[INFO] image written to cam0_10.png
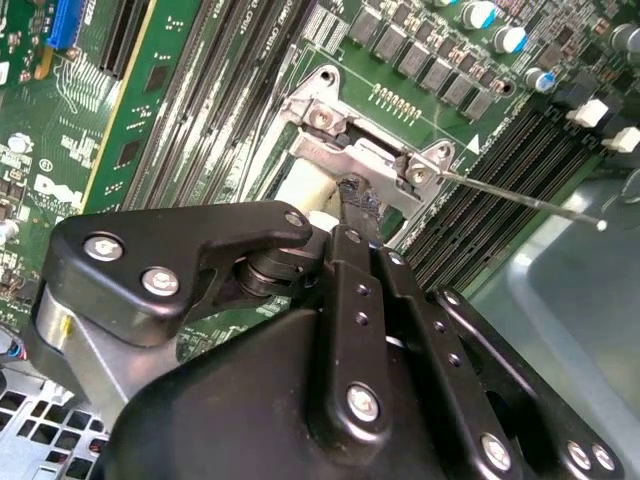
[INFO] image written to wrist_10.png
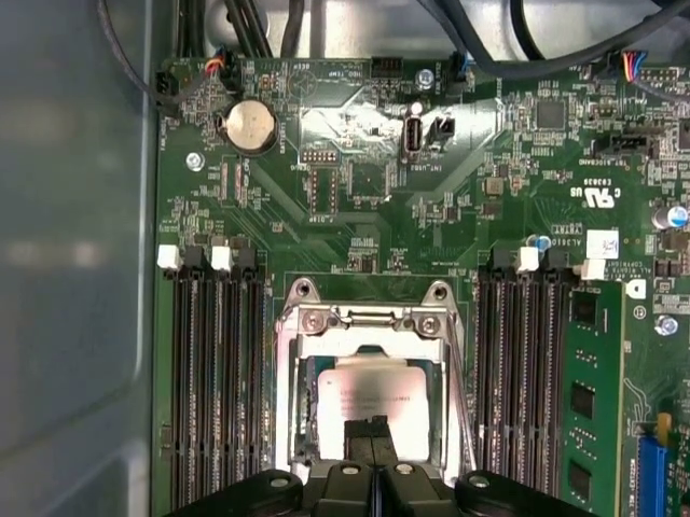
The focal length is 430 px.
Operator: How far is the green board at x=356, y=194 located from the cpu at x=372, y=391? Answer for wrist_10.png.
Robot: ~7.9 cm
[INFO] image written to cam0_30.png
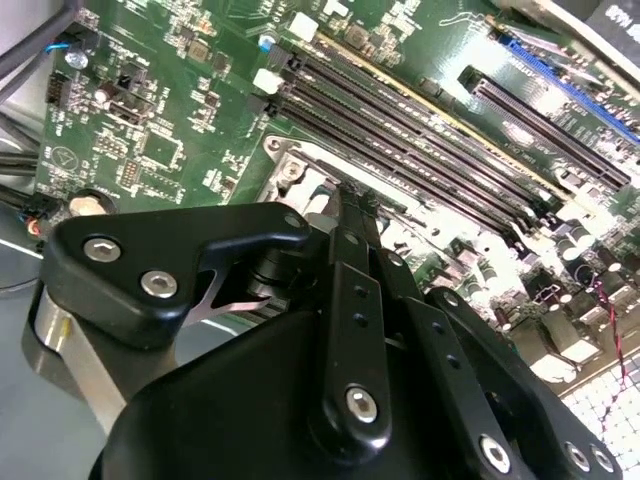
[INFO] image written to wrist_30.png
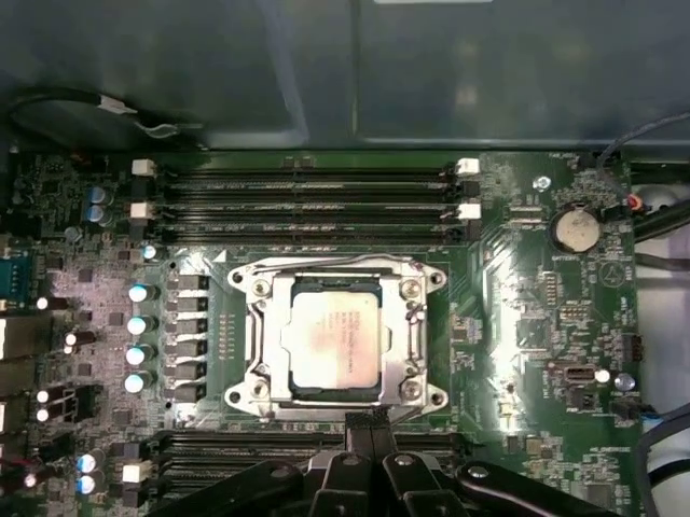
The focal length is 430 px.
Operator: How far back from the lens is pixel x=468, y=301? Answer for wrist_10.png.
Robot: Estimated at 17.4 cm.
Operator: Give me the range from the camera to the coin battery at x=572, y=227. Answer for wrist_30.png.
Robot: Estimated at 19.8 cm.
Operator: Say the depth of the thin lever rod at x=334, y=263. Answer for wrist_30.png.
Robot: It's about 20.1 cm away.
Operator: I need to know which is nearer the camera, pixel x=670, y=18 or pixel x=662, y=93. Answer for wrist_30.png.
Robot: Looks like pixel x=670, y=18.
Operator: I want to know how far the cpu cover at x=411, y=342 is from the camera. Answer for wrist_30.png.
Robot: Estimated at 19.5 cm.
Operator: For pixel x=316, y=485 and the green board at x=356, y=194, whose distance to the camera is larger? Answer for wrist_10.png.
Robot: The green board at x=356, y=194 is the farther one.
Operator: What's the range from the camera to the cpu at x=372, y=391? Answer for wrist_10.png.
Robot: Somewhere near 16.7 cm.
